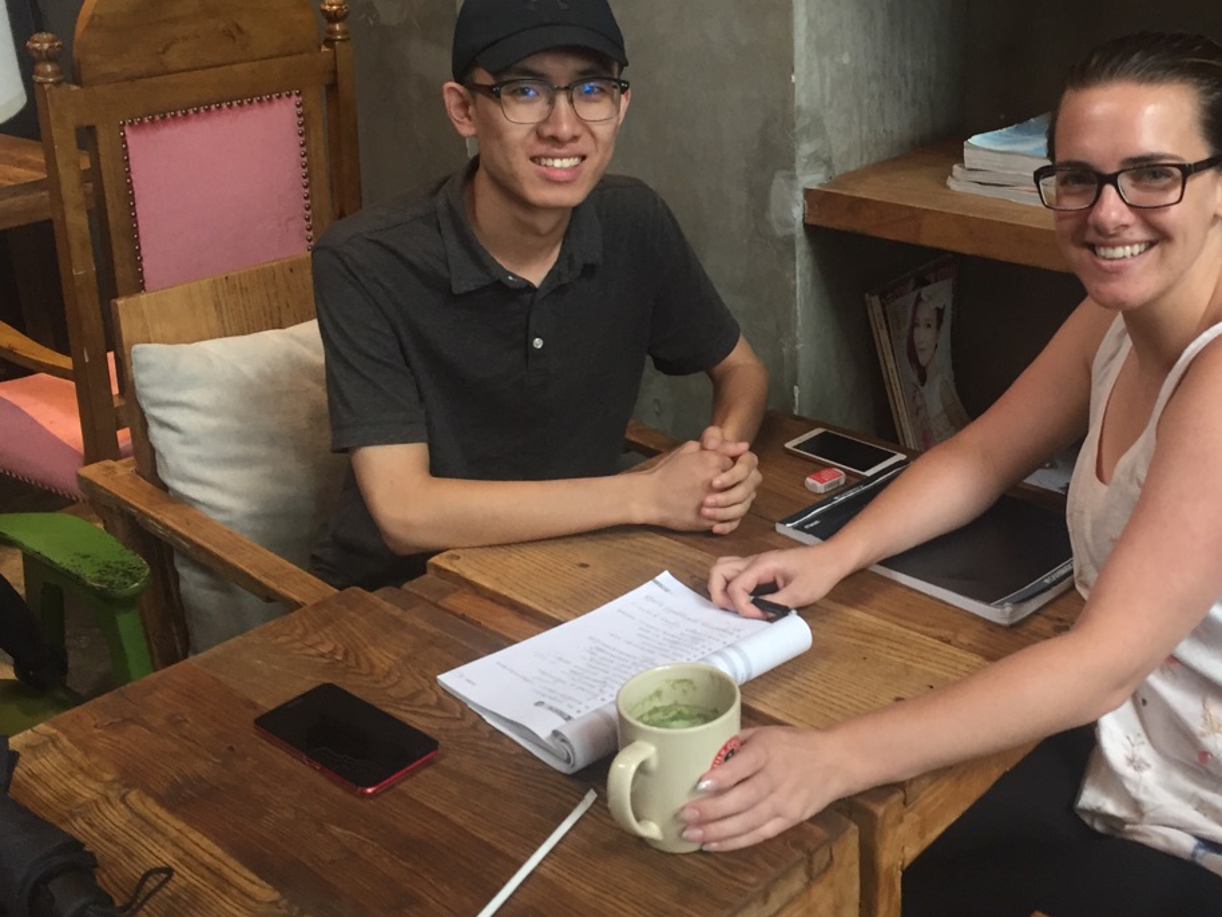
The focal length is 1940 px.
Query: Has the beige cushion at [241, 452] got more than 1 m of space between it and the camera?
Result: yes
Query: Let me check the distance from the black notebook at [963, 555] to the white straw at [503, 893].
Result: 0.53 m
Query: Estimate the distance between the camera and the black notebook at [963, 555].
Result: 1.55 m
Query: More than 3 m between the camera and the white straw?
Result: no
